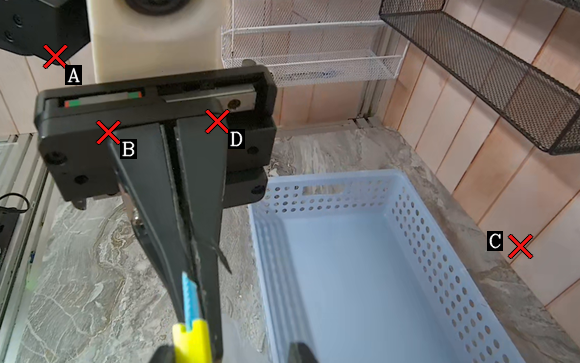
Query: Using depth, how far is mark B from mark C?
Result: The distance is about 634 mm.
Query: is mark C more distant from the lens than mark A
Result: yes
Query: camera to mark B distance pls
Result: Estimated at 126 mm.
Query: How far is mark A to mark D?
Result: 123 mm or so.
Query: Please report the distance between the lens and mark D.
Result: 138 mm, roughly.
